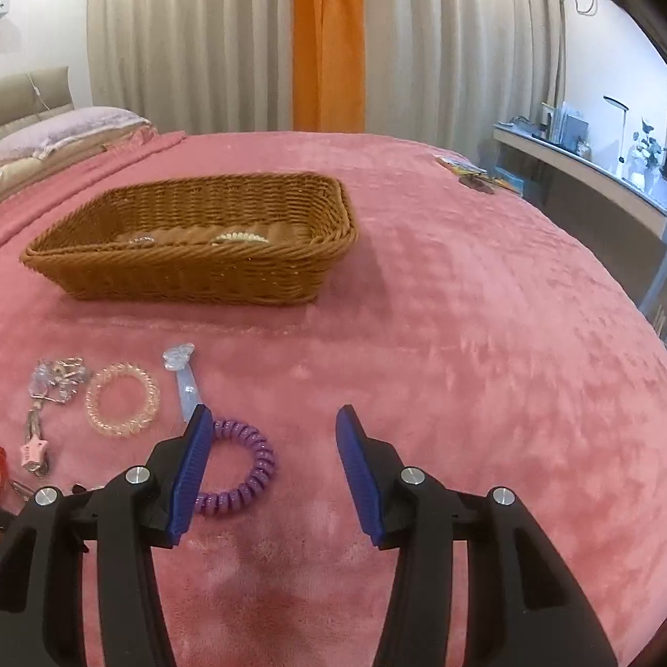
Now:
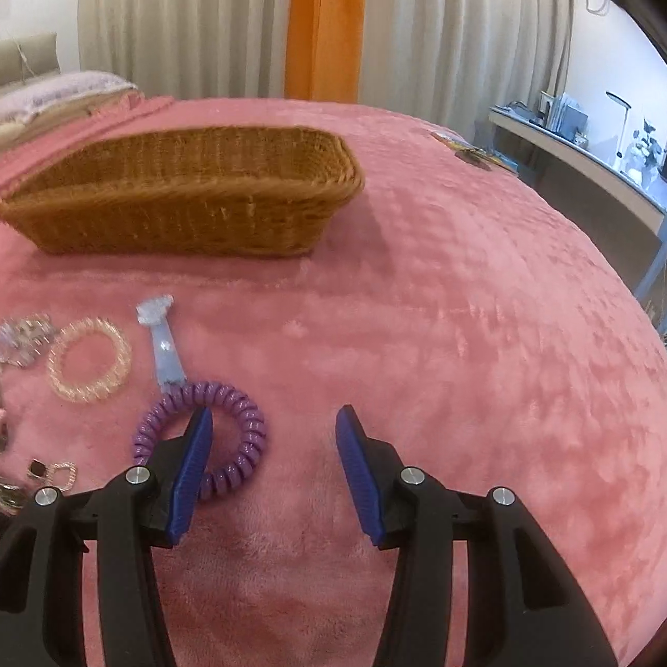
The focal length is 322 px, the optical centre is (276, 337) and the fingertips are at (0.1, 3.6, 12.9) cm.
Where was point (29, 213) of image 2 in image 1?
[59, 265]
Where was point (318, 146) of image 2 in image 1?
[322, 192]
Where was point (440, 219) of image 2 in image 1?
[439, 256]
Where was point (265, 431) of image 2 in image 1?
[274, 460]
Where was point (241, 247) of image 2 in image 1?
[253, 297]
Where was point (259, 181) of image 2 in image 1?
[266, 238]
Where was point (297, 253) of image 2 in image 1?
[303, 301]
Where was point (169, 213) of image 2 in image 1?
[187, 268]
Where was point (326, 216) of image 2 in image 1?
[325, 269]
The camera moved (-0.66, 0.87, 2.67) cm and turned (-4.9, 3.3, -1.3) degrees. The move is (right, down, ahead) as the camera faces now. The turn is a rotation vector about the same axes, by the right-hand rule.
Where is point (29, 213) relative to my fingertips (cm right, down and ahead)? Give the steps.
Match in image 1: (59, 265)
Lens distortion: too large to triangulate
Estimated depth ≈ 16.0 cm
Right of the camera ≈ -17.0 cm
Down from the camera ≈ -8.5 cm
Offset = (right, down, depth) − fingertips = (-17.0, -8.5, 16.0) − (0.1, 3.6, 12.9) = (-17.1, -12.1, 3.1) cm
Is that point where the fingertips would close? no
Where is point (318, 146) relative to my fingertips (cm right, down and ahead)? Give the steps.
Match in image 1: (322, 192)
Lens distortion: too large to triangulate
Estimated depth ≈ 27.1 cm
Right of the camera ≈ 4.1 cm
Down from the camera ≈ -18.6 cm
Offset = (right, down, depth) − fingertips = (4.1, -18.6, 27.1) − (0.1, 3.6, 12.9) = (4.0, -22.2, 14.2) cm
Is that point where the fingertips would close? no
